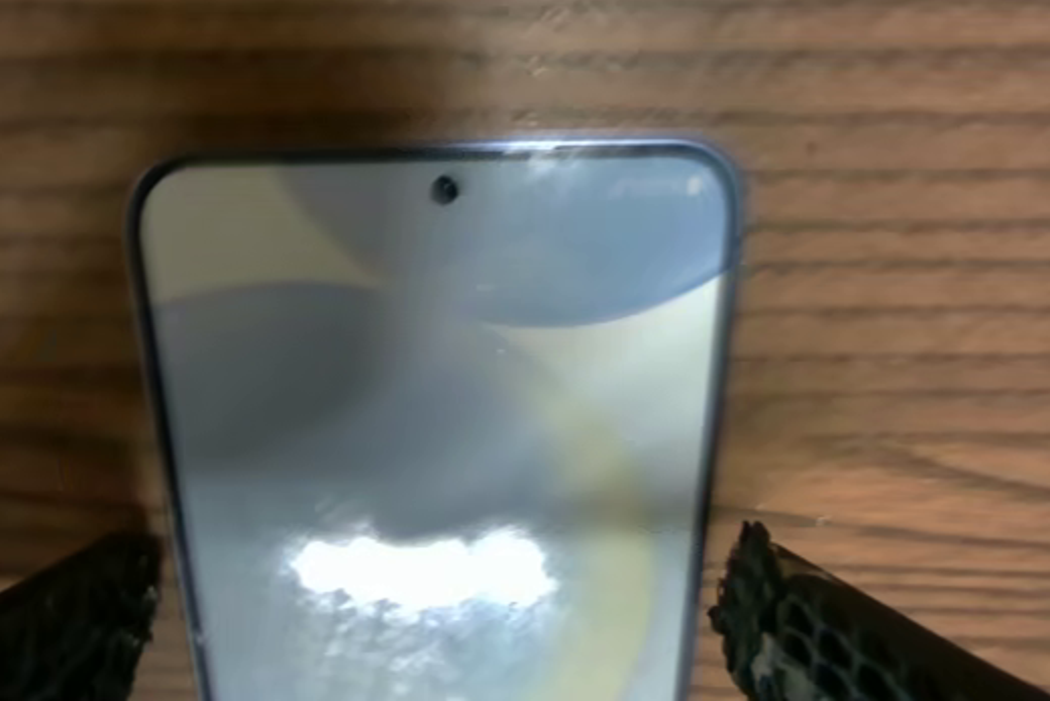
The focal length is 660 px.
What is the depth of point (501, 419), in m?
0.093
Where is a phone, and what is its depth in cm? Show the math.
Position in the image: (433, 314)
Edges: (158, 420), (715, 420)
Size in the image = 715 − 158 = 557 px
Actual size ≈ 8.0 cm
Depth = focal length × actual size / size in the image = 660 × 8.0 / 557 = 9.5 cm
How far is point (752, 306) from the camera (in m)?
0.096
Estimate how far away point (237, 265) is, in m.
0.085
